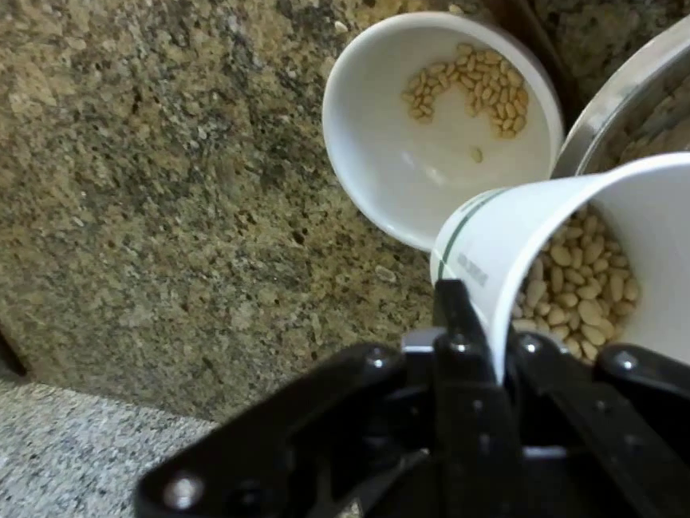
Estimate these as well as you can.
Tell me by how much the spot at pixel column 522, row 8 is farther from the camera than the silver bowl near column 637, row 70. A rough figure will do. The depth gap between the silver bowl near column 637, row 70 and the farther spot at pixel column 522, row 8 is 0.07 m.
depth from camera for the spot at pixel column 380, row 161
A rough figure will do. The spot at pixel column 380, row 161 sits 0.34 m from the camera.
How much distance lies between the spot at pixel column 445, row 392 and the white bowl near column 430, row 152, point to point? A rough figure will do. From the spot at pixel column 445, row 392 to the white bowl near column 430, row 152 it is 0.27 m.
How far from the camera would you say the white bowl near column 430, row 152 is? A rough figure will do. The camera sees the white bowl near column 430, row 152 at a depth of 0.35 m.
